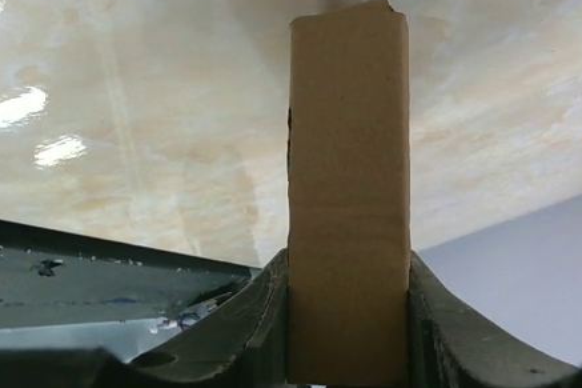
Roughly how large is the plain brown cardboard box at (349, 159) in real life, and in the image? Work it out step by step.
Real size ≈ 8.3 cm
Edge pixels: (348, 386), (351, 8)
Apparent size = sqrt((351 - 348)^2 + (386 - 8)^2) = 378 px
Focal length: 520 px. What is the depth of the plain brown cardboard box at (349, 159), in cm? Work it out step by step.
Depth = focal length * real size / apparent size = 520 * 8.3 / 378 = 11.4 cm
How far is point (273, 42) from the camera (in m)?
0.147
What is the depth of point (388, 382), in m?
0.111
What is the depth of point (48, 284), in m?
0.296
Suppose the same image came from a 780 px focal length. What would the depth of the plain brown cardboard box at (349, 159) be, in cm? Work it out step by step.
Depth = focal length * real size / apparent size = 780 * 8.3 / 378 = 17.1 cm
